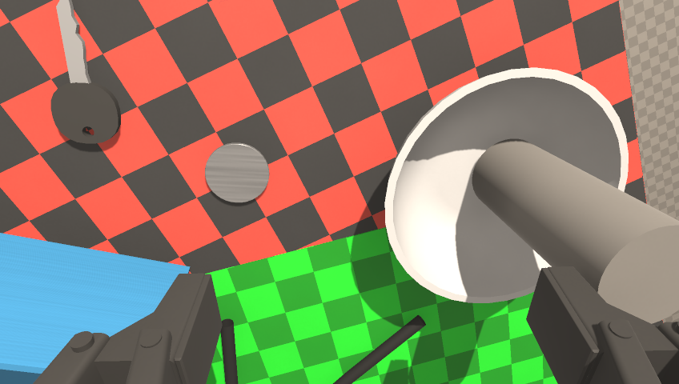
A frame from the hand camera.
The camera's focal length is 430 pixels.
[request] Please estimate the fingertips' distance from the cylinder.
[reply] 0.061 meters
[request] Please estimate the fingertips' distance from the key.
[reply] 0.123 meters
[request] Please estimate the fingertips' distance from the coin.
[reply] 0.081 meters
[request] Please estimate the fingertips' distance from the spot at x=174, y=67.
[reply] 0.107 meters
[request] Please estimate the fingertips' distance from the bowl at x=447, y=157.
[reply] 0.081 meters
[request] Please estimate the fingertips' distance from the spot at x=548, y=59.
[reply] 0.123 meters
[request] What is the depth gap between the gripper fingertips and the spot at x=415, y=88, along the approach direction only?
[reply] 0.079 meters
